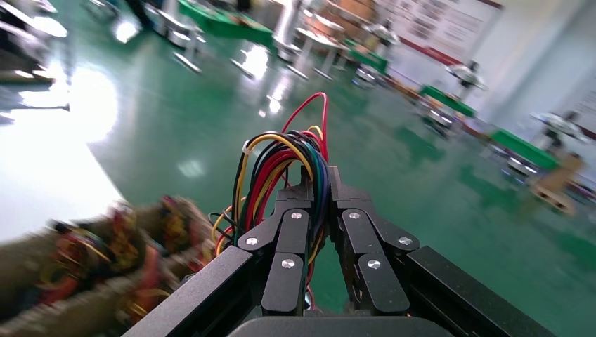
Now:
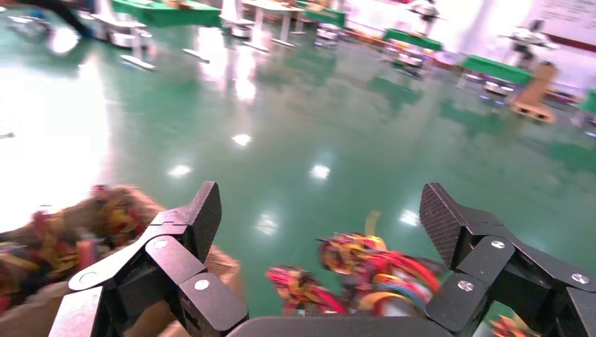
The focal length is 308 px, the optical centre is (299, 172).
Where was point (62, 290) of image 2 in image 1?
[126, 287]
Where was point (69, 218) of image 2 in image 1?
[138, 221]
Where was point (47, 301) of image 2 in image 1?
[111, 294]
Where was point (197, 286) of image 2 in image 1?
on the gripper
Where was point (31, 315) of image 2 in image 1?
[94, 306]
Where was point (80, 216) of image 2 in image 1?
[146, 221]
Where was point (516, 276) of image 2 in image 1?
on the gripper
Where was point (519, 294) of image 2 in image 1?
on the gripper
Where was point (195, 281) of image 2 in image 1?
on the gripper
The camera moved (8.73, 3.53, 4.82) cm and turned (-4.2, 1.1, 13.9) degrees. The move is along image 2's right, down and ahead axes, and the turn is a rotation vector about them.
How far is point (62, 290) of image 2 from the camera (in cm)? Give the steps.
In image 1: (126, 287)
Lens distortion: small
Corrected for the turn = (126, 287) rotated by (4.2, -1.1, -13.9) degrees = (153, 301)
Disparity in x = 153 - 62 = 91 px
Pixels from centre = 153 - 299 = -146 px
Depth = (focal length × move right - pixels from centre × move ahead) / disparity = (308 × 8.73 - (-146) × 4.82) / 91 = (2688.84 - (-703.72)) / 91 = 3392.56 / 91 = 37.3 cm
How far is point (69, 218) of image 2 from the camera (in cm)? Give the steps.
In image 1: (138, 221)
Lens distortion: small
Corrected for the turn = (138, 221) rotated by (4.2, -1.1, -13.9) degrees = (146, 236)
Disparity in x = 146 - 69 = 77 px
Pixels from centre = 146 - 299 = -153 px
Depth = (focal length × move right - pixels from centre × move ahead) / disparity = (308 × 8.73 - (-153) × 4.82) / 77 = (2688.84 - (-737.46)) / 77 = 3426.3 / 77 = 44.5 cm
